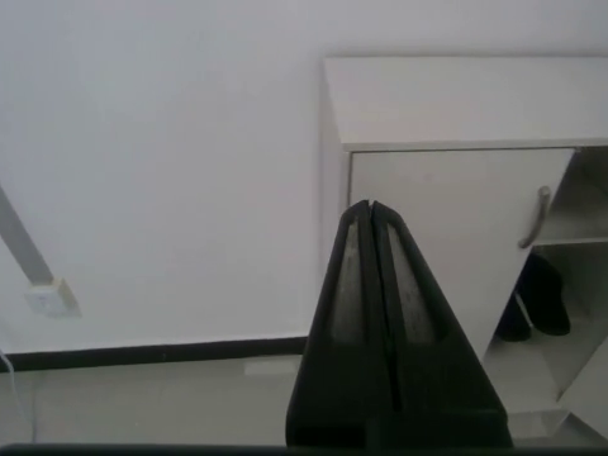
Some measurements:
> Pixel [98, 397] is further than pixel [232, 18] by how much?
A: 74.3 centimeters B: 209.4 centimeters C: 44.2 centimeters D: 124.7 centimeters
C: 44.2 centimeters
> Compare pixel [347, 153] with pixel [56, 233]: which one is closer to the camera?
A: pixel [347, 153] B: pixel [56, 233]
A: pixel [347, 153]
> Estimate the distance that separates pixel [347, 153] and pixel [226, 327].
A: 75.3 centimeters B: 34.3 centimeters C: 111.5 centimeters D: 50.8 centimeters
A: 75.3 centimeters
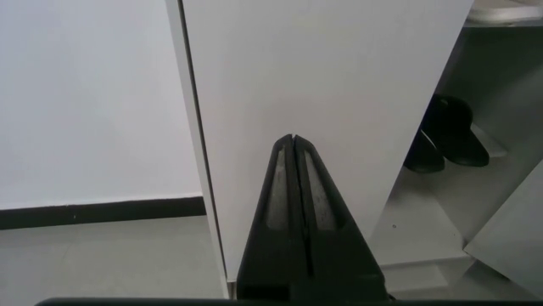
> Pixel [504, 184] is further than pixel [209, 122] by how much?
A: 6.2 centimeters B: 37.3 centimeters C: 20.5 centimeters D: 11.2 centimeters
C: 20.5 centimeters
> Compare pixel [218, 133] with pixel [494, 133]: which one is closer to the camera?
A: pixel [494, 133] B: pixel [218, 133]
B: pixel [218, 133]
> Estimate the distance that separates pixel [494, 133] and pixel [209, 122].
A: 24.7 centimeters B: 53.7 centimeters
B: 53.7 centimeters
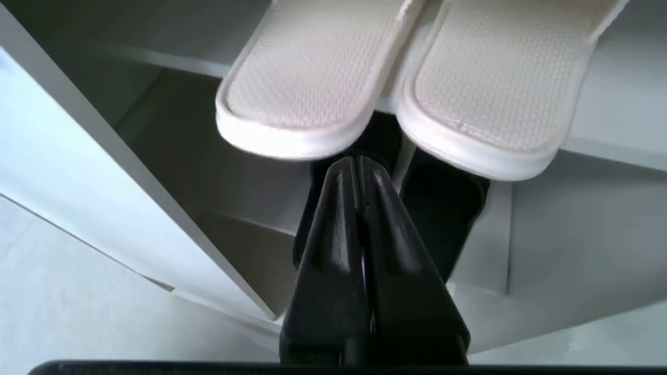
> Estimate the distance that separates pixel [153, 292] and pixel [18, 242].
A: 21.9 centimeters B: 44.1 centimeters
B: 44.1 centimeters
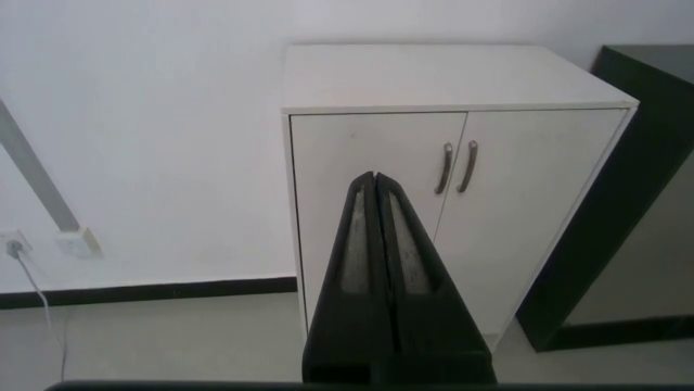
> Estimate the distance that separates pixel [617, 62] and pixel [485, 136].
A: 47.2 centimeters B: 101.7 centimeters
A: 47.2 centimeters
